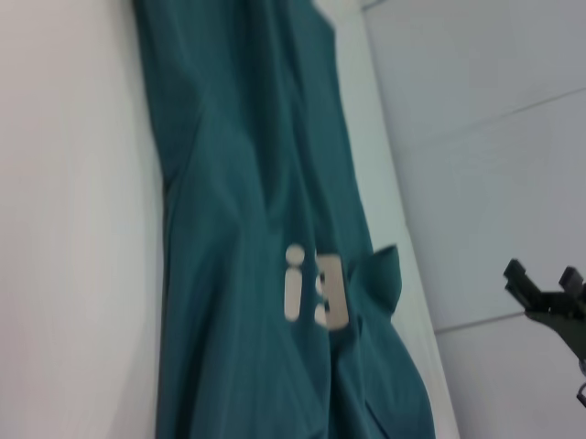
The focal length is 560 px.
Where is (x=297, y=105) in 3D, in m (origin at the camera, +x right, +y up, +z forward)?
(0.009, 0.105, 0.498)

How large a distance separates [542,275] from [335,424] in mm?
737

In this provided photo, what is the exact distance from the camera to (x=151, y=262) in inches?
9.79

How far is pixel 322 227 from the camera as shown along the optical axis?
0.43m

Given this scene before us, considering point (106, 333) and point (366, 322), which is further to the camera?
point (366, 322)

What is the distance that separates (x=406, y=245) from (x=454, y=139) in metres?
0.29

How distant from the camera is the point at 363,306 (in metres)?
0.56

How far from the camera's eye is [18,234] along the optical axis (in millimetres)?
184

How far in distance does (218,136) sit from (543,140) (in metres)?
0.94

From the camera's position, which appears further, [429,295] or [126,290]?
[429,295]

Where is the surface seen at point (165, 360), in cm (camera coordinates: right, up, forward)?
(-5.1, -5.7, 23.4)

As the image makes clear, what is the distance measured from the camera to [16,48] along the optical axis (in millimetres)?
205

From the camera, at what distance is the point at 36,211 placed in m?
0.19

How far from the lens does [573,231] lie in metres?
0.99

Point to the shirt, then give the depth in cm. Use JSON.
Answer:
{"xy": [248, 183], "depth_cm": 33.2}

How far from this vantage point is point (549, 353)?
937 mm

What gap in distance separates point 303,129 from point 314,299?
163 mm

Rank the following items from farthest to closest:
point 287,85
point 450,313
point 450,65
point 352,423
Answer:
point 450,65 > point 450,313 > point 287,85 > point 352,423
